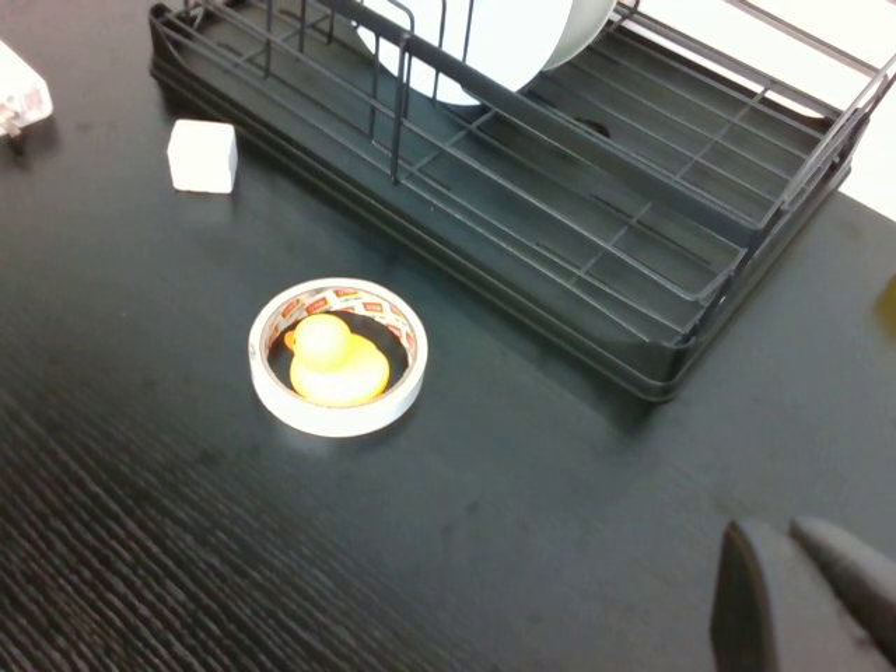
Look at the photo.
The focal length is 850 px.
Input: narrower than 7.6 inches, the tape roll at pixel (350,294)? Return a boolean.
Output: true
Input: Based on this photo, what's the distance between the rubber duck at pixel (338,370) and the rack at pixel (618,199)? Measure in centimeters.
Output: approx 24.5 centimeters
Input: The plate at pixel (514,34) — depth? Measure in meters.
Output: 0.582 meters or so.
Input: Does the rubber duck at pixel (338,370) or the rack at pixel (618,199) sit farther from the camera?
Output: Farther: the rack
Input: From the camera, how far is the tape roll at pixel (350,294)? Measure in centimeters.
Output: Somewhere near 48.3 centimeters.
